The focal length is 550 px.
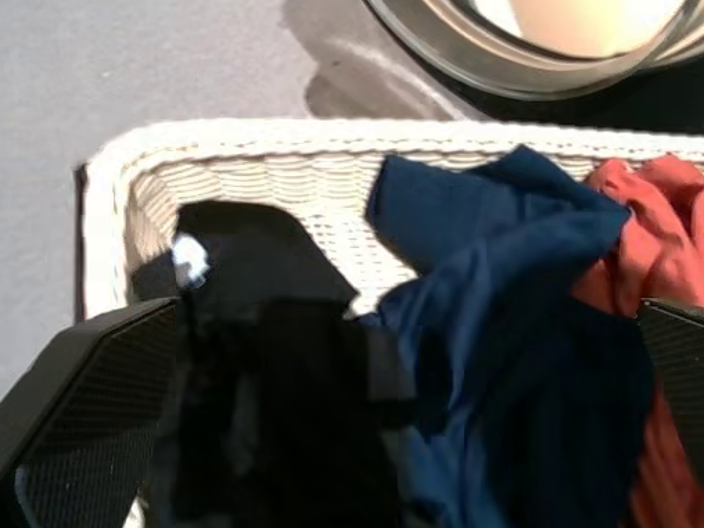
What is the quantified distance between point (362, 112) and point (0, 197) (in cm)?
41.0

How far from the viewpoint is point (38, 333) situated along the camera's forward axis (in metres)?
0.54

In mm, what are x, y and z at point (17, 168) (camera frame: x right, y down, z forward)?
(-364, -104, 582)

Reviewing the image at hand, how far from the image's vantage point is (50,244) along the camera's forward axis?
0.56 m

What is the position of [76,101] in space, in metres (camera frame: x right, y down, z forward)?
(-0.314, -0.185, 0.612)

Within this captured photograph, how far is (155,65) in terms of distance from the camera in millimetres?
635

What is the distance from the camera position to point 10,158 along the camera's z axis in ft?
1.92

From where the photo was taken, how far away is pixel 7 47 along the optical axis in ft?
2.06

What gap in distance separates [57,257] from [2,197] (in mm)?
94

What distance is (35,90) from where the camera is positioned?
612 mm

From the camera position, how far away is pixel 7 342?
20.86 inches

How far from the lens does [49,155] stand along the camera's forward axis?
589 mm
